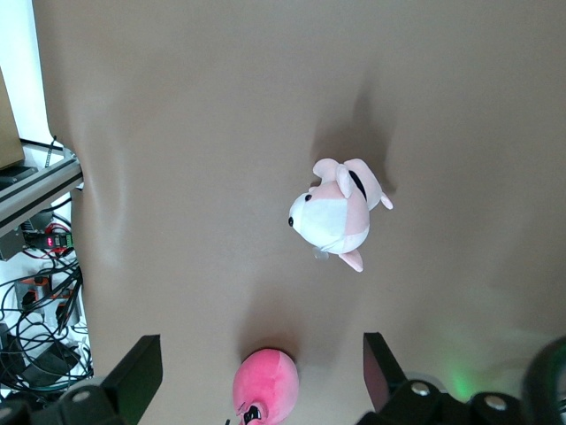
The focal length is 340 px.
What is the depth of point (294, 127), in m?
0.562
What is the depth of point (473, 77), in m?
0.501
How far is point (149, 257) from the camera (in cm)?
72.5
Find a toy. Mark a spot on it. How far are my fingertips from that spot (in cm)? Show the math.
Where the fingertips would meet: at (262, 338), depth ≈ 16.4 cm
Toy: at (265, 385), depth ≈ 73.0 cm
Ahead = object depth - fingertip depth = 73.0 - 16.4 = 56.6 cm
Right of the fingertips ≈ -3.1 cm
Down from the fingertips ≈ 30.8 cm
Straight-line distance = √(ahead² + right² + down²) = √(56.6² + (-3.1)² + 30.8²) = 64.5 cm
